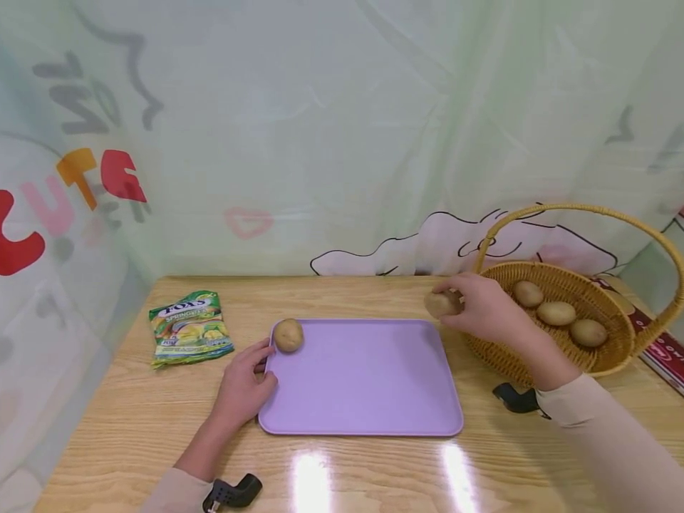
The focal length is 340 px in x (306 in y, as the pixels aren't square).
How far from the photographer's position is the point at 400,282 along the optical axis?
2.394ft

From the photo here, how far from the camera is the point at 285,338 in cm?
57.5

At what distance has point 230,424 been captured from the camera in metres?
0.45

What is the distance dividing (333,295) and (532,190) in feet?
1.33

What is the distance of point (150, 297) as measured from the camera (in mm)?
680

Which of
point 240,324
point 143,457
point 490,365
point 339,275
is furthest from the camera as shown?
point 339,275

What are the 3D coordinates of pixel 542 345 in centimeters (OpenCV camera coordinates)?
(23.2, 11.4, 40.9)

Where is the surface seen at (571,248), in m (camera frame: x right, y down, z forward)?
(0.441, -0.016, 0.682)

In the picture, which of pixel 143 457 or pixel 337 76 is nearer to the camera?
pixel 337 76

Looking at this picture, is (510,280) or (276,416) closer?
(276,416)

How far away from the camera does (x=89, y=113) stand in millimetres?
453

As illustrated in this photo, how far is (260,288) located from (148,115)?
40.8 cm

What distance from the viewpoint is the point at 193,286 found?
718 millimetres

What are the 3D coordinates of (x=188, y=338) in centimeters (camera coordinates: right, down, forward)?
(-26.8, 15.8, 57.9)

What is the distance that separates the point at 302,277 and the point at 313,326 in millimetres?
155

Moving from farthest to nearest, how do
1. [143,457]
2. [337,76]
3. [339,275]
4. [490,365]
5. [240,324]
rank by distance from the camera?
[339,275]
[240,324]
[490,365]
[143,457]
[337,76]

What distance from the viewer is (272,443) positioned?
0.48 m

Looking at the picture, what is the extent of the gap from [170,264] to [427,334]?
0.52 metres

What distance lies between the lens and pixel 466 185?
22.61 inches

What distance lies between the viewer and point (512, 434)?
0.50 metres

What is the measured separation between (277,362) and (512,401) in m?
0.35

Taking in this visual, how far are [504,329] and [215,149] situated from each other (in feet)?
1.50

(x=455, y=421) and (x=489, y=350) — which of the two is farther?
(x=489, y=350)
